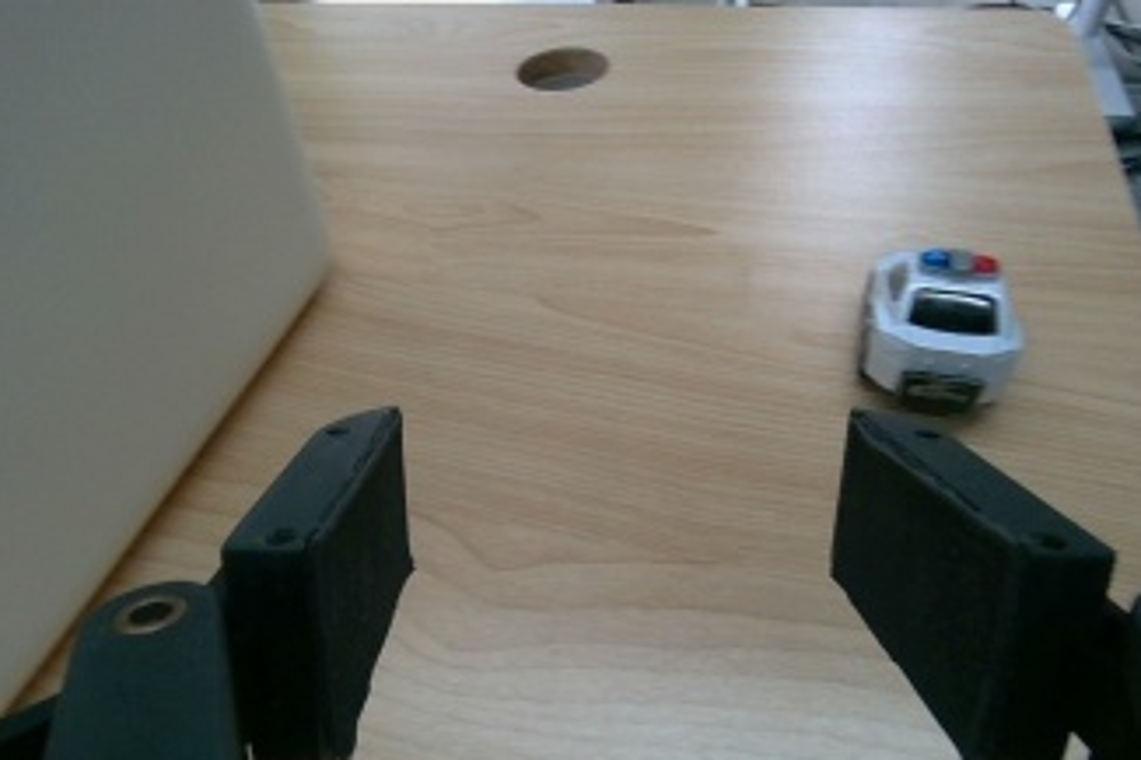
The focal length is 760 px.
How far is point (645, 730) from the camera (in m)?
0.178
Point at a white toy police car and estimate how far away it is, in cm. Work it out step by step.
Pixel: (939, 327)
Endpoints: (941, 250), (941, 411)
Span in pixels = 411 − 250 = 161 px
Physical span ≈ 4.6 cm
Depth = focal length × physical span ÷ span in pixels = 760 × 4.6 ÷ 161 = 21.7 cm
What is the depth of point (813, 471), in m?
0.220
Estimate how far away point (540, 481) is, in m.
0.228
